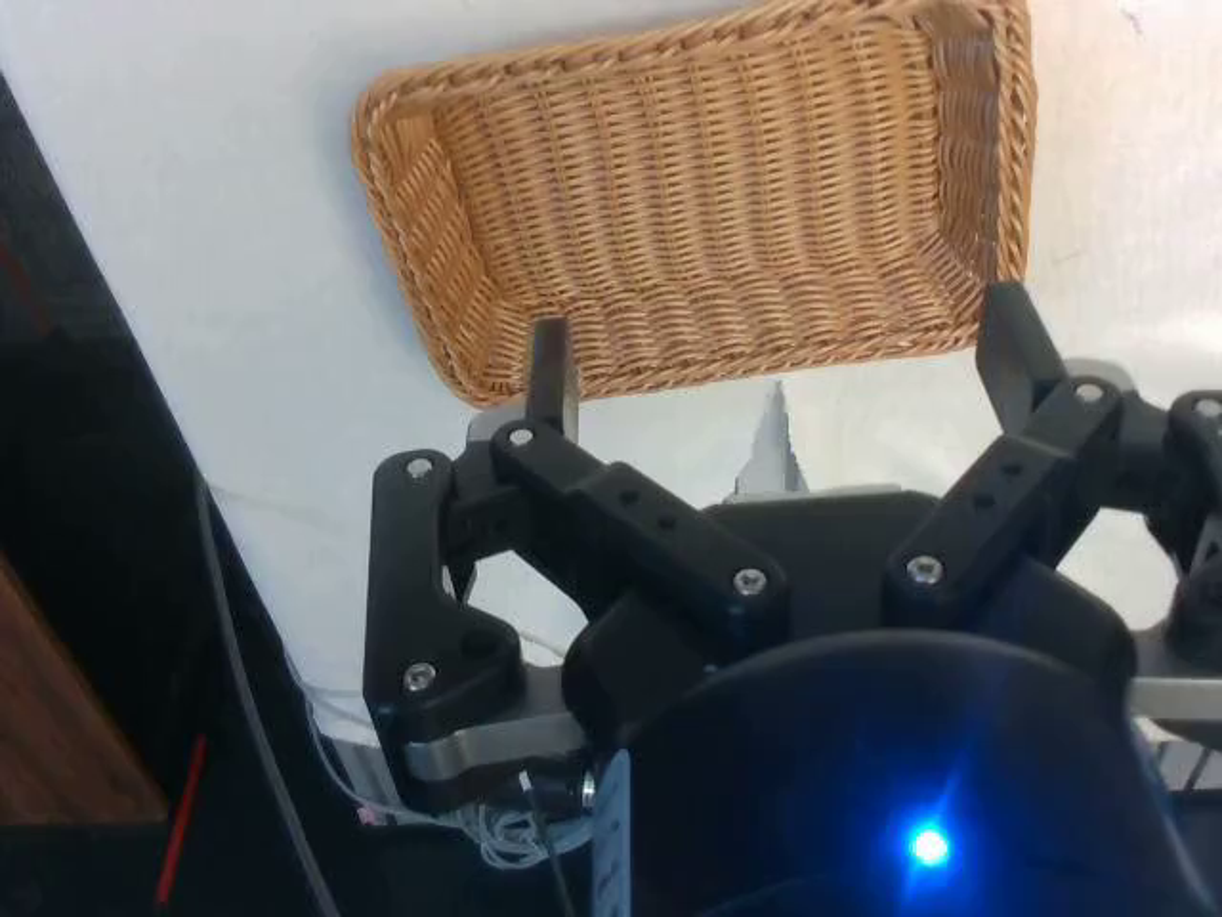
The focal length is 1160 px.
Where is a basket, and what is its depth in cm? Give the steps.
Location: (774, 186)
Endpoints: (385, 240), (1032, 152)
Apparent size = √((1032 − 385)² + (240 − 152)²) = 653 px
Real size ≈ 29.8 cm
Distance = focal length × real size ÷ apparent size = 1160 × 29.8 ÷ 653 = 52.9 cm
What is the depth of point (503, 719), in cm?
14.4
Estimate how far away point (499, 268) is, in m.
0.62
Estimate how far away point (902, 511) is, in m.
0.15
